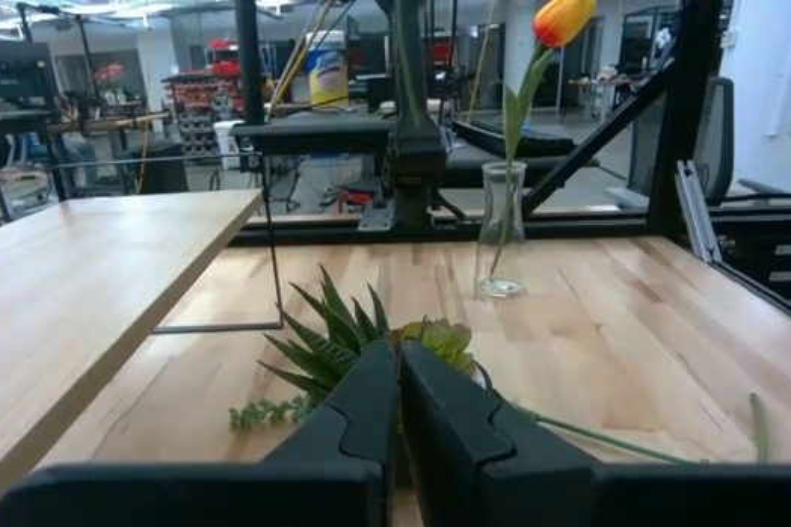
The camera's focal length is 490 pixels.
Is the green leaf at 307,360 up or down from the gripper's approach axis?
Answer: down
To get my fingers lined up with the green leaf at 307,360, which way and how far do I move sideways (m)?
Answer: left 0.039 meters
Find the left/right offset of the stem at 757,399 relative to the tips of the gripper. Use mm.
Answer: right 308 millimeters
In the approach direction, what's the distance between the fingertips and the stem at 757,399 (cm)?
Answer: about 23.0 centimeters
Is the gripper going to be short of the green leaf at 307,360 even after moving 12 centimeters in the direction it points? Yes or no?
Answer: yes
